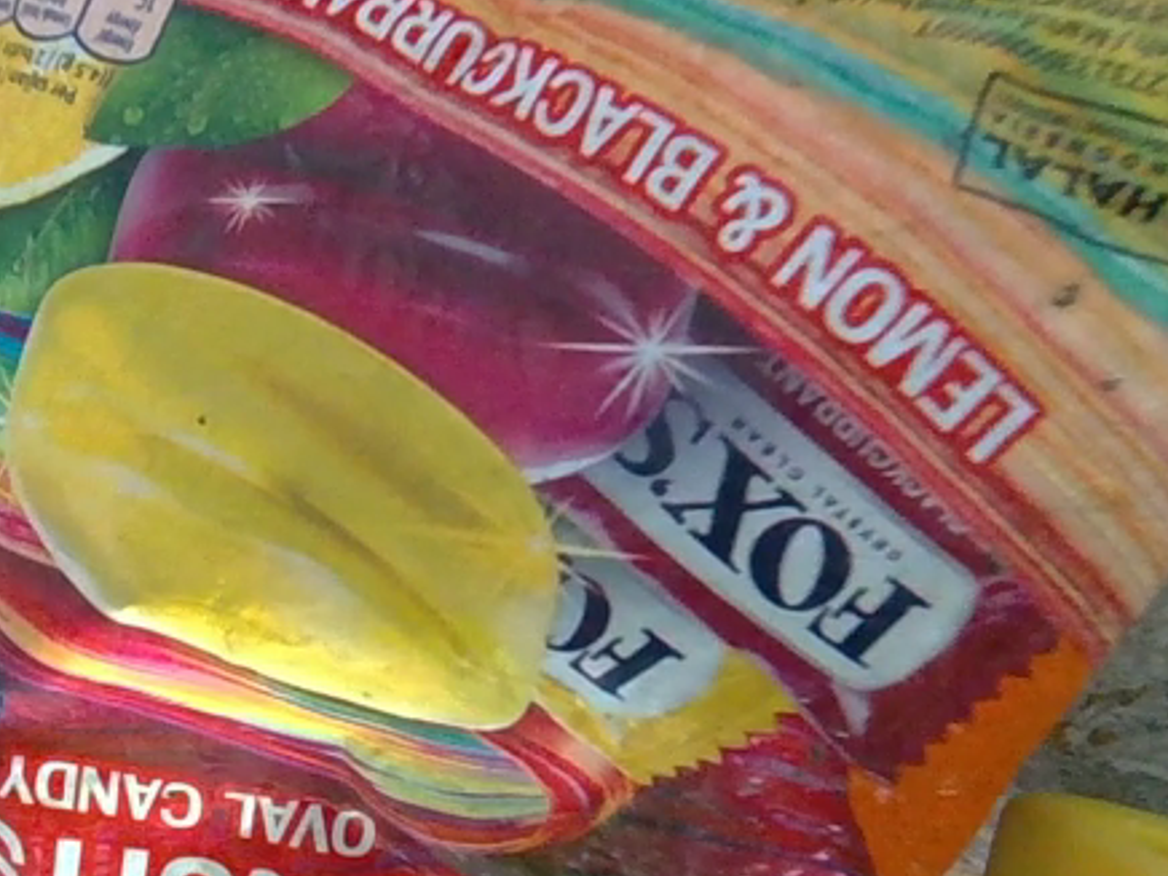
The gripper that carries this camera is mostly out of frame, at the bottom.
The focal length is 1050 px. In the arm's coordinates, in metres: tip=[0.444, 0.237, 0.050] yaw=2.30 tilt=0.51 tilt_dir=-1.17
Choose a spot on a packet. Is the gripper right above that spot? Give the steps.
Packet: at (596, 373)
Going straight down, the gripper lands at: (476, 852)
Error right in the picture ≈ 0.012 m
Error up in the picture ≈ 0.045 m
Picture right, in the arm's axes = (cos(yaw), sin(yaw)) = (cos(2.30), sin(2.30)) = (-0.666, 0.746)
Picture up, in the arm's axes = (-sin(yaw), cos(yaw)) = (-0.746, -0.666)
Move = error right × picture right + error up × picture up = 0.012 × (-0.666, 0.746) + 0.045 × (-0.746, -0.666) = (-0.042, -0.021) m
Target = tip + move = (0.444, 0.237) + (-0.042, -0.021) = (0.402, 0.216) m
Length of the move = √((-0.042)² + (-0.021)²) = 0.047 m
Lined up (within 0.02 m)? 0.047 ≥ 0.02, so no
